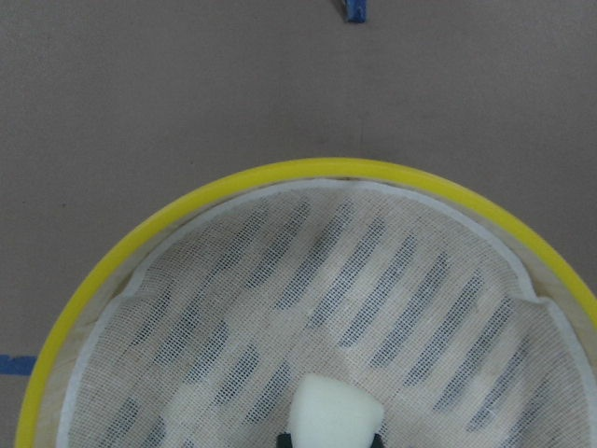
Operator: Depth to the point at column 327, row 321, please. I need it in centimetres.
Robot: 18.5
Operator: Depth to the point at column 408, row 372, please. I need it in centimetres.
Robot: 18.3
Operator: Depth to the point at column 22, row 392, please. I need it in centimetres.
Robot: 21.5
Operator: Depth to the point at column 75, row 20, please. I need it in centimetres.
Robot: 22.2
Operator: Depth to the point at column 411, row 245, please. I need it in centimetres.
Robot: 18.3
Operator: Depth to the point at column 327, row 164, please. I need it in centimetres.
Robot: 15.4
